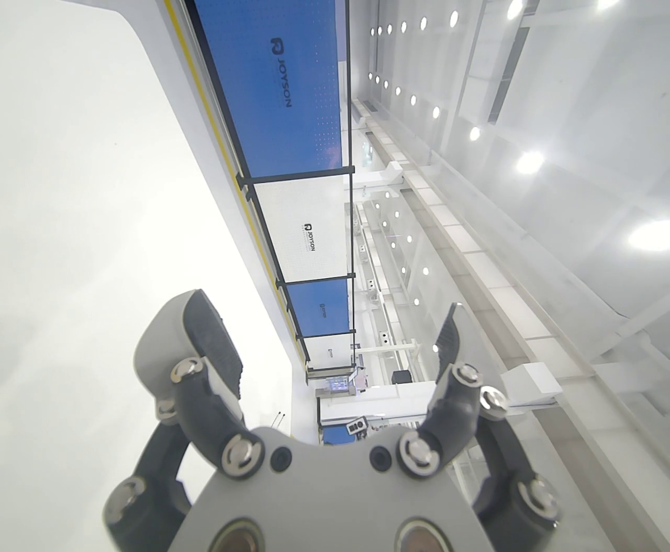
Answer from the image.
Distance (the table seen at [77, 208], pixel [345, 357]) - 3.05 meters
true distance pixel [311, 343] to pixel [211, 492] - 2.85 meters
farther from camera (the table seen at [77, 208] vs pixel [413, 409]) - Pixel [413, 409]
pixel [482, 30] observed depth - 3.14 meters
